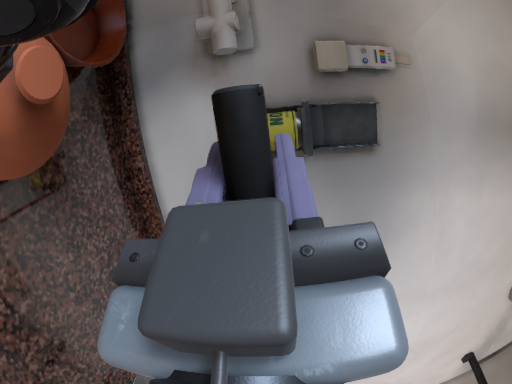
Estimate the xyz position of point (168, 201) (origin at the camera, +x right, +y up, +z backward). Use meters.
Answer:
(-0.208, -0.023, -0.520)

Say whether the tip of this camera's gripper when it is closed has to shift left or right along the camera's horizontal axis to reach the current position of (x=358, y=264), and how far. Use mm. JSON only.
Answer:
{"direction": "right", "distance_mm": 33}

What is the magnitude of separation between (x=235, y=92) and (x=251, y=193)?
0.156 ft

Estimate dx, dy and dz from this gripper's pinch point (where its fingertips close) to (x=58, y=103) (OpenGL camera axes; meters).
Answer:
(-0.245, 0.085, -0.041)

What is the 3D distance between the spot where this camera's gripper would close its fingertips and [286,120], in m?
0.226

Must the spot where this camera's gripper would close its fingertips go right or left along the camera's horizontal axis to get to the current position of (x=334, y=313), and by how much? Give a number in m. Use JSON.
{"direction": "right", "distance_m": 0.022}

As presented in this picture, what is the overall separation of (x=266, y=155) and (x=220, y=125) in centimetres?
2.6

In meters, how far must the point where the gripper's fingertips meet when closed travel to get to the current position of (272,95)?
0.300

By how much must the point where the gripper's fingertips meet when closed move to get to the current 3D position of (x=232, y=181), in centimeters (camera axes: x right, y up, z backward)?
(-0.9, -2.1, 4.6)

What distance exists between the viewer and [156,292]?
41 mm

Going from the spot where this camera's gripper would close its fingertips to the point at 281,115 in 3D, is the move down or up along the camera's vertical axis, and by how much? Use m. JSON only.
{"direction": "up", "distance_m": 0.101}

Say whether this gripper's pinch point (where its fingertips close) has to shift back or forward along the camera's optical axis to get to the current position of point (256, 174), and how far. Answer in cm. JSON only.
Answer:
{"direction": "back", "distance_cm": 4.9}

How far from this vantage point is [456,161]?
1.313 feet

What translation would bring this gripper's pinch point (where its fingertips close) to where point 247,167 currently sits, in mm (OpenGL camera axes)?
(-2, -15, 51)

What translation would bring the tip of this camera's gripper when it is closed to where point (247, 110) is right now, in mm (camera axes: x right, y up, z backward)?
(-2, 10, 59)

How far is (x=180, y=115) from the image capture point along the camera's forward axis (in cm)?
44.1

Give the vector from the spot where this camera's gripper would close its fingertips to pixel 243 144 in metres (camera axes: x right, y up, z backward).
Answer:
(-0.004, -0.005, 0.055)

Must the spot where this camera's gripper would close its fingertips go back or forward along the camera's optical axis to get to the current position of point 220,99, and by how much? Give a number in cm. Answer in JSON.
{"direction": "back", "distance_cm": 6.0}

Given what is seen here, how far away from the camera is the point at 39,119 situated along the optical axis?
16.8 cm

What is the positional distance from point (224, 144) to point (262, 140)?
0.018 m
